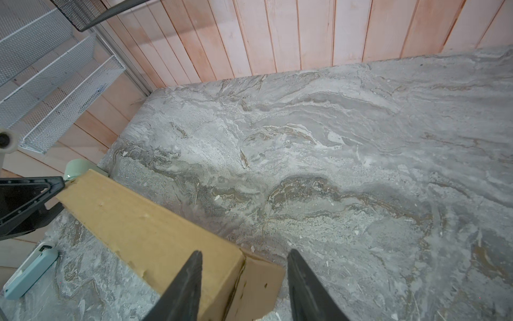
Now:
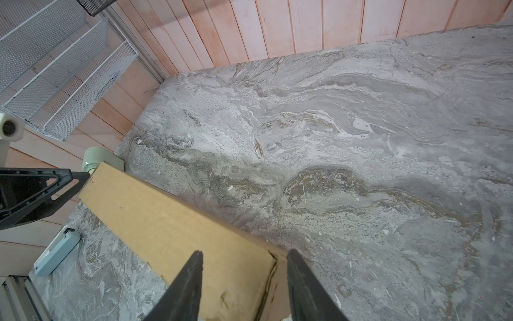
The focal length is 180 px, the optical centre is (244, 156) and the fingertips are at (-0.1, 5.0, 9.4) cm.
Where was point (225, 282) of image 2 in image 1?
[215, 283]
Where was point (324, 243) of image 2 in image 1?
[304, 246]
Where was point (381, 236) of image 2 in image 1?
[353, 236]
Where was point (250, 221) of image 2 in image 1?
[236, 229]
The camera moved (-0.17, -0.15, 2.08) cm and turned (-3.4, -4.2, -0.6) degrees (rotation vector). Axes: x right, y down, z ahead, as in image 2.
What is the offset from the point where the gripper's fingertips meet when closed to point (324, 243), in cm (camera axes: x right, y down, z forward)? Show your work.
In image 1: (304, 246)
Lens distortion: small
Without the rotation = (304, 246) rotated by (3.4, 4.2, 0.6) degrees = (316, 236)
Disparity in x = 316 - 324 = -8 px, too small to triangulate
Depth ≈ 24.4 cm
Right of the camera ≈ 10.9 cm
Down from the camera ≈ 11.1 cm
From the fingertips = (right, down, depth) - fingertips = (10.9, 11.1, 24.4) - (-0.1, 5.0, 9.4) = (11.0, 6.1, 15.0) cm
Between the fingers? no
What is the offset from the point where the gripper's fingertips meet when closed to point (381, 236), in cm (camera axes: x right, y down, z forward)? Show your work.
In image 1: (353, 236)
Lens distortion: small
Without the rotation = (353, 236) rotated by (3.4, 4.2, 0.6) degrees = (368, 228)
Disparity in x = 368 - 381 = -13 px
Pixels from centre = 368 - 244 = 124 px
Depth = (focal length * move right - pixels from centre * move ahead) / disparity = (180 * (-0.17) - 124 * 2.08) / (-13) = (-30.6 - 257.92) / (-13) = -288.52 / (-13) = 22.2 cm
Right of the camera ≈ 17.1 cm
Down from the camera ≈ 9.2 cm
From the fingertips = (right, down, depth) - fingertips = (17.1, 9.2, 22.2) - (-0.1, 5.0, 9.4) = (17.2, 4.2, 12.8) cm
Between the fingers? no
